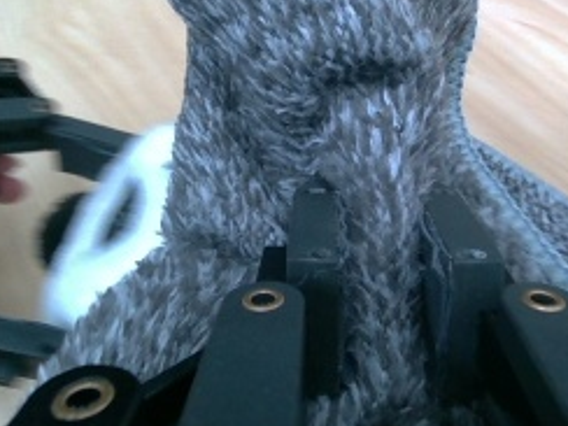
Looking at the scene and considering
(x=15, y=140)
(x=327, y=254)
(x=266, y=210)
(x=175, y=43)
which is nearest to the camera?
(x=327, y=254)

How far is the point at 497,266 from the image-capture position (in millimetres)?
72

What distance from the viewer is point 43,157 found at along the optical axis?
0.30 meters

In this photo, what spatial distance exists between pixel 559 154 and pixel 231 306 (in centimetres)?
21.6

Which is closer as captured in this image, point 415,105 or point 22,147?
point 415,105

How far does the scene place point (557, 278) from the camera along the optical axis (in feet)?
0.31

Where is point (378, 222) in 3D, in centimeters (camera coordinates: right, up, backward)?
(1.7, -0.2, -8.9)

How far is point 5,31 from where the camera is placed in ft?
1.18

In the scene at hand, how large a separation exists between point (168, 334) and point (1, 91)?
0.14 metres

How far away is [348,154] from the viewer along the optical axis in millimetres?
92

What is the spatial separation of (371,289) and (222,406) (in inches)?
1.57

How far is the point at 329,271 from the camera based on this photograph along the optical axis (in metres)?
0.08

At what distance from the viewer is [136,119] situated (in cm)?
29.6

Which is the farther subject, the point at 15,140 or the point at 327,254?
the point at 15,140

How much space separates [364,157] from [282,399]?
0.05m

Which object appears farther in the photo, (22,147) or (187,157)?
(22,147)

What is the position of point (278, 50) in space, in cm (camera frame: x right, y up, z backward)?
(-0.1, 3.1, -9.5)

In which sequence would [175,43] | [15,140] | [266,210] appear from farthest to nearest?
[175,43], [15,140], [266,210]

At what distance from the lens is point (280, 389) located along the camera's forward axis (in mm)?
56

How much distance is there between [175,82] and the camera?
303 mm

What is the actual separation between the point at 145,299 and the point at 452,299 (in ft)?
0.19

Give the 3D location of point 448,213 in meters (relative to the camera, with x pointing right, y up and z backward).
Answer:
(0.029, 0.000, -0.087)

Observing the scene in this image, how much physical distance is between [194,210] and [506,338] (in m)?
0.07
